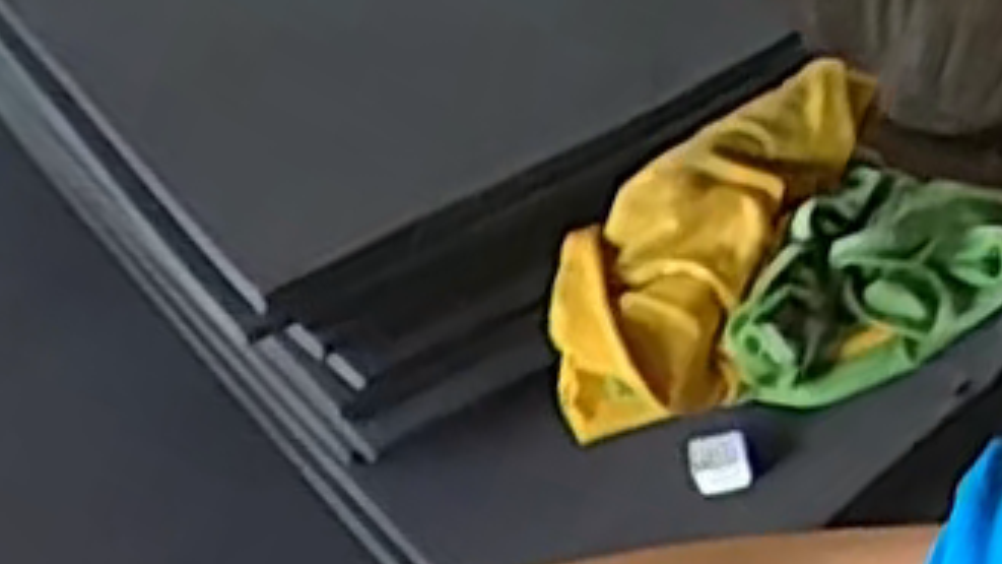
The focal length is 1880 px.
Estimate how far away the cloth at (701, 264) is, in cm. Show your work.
Edge pixels: (817, 58), (626, 433)
True size ≈ 19.8 cm
Size in the image = √((817 - 626)² + (433 - 58)²) = 421 px
Depth = focal length × true size / size in the image = 1880 × 19.8 / 421 = 88.4 cm
